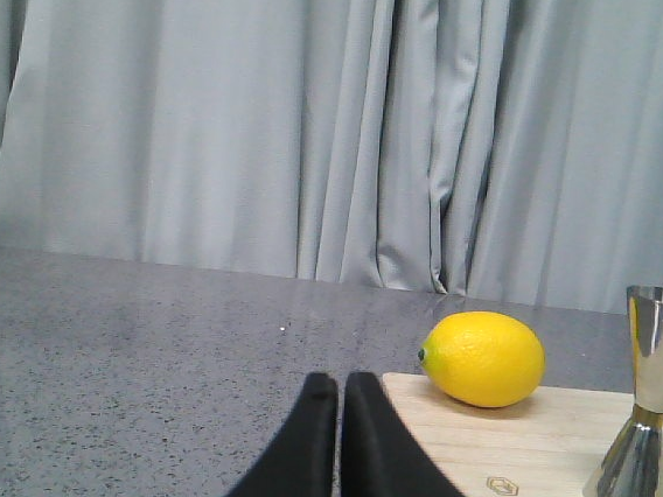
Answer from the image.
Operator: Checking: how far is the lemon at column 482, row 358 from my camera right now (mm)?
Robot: around 374 millimetres
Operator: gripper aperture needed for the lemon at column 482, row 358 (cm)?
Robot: around 8.6 centimetres
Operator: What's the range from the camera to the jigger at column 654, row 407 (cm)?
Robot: around 29.4 centimetres
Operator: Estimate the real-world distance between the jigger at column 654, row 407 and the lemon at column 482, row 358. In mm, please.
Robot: around 105 millimetres
